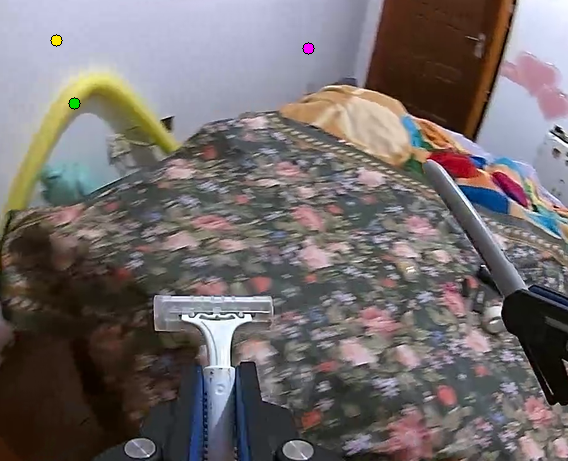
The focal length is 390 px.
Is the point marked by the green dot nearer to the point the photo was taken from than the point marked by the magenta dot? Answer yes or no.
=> yes
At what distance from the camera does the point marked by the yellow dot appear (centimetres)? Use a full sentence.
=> The z-distance from the camera to the point marked by the yellow dot is 85 centimetres.
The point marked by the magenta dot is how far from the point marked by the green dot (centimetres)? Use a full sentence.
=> The vector from the point marked by the green dot to the point marked by the magenta dot has a length of 155 centimetres.
